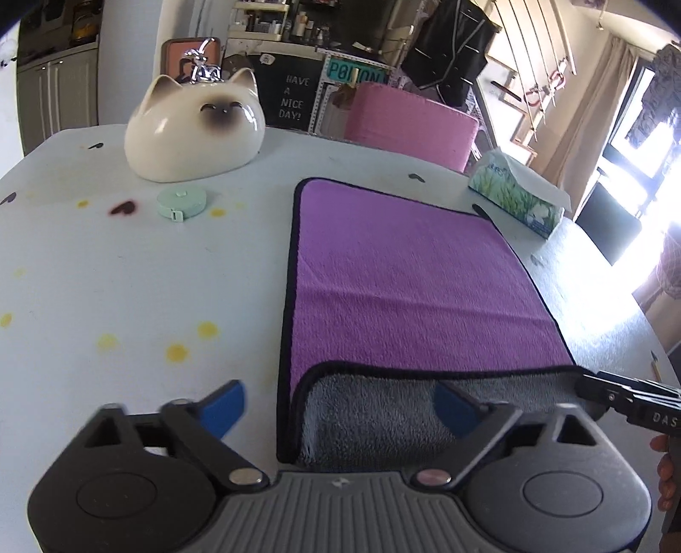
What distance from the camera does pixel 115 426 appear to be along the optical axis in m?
0.072

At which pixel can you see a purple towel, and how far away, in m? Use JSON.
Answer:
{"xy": [409, 277], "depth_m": 0.270}

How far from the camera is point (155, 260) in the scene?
216mm

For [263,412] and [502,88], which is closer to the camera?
[263,412]

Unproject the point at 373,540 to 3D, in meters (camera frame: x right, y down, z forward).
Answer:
(0.006, 0.039, 0.043)

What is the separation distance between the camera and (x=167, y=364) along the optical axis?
6.59 inches

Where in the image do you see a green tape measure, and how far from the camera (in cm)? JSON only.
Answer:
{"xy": [181, 203], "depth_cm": 25.1}

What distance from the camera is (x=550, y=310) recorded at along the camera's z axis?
31.4cm

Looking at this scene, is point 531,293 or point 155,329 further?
point 531,293

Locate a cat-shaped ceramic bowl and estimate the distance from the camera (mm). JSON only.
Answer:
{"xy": [196, 128], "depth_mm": 257}

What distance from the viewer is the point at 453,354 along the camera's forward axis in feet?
0.737

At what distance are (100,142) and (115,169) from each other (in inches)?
5.11

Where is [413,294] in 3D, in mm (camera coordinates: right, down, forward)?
(61, -13, 256)

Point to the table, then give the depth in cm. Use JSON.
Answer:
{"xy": [107, 264], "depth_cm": 20.0}

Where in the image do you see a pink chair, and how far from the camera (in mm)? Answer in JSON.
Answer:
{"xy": [409, 123], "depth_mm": 1444}

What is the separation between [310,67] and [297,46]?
15.8cm

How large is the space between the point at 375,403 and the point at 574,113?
3.156m

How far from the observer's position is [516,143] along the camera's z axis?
1.726m

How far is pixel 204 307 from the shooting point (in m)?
0.201

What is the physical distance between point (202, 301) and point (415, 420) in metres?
0.156

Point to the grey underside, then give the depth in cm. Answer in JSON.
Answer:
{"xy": [375, 413], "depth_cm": 16.4}

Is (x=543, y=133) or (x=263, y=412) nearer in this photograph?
(x=263, y=412)

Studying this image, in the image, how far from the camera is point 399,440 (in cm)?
15.4
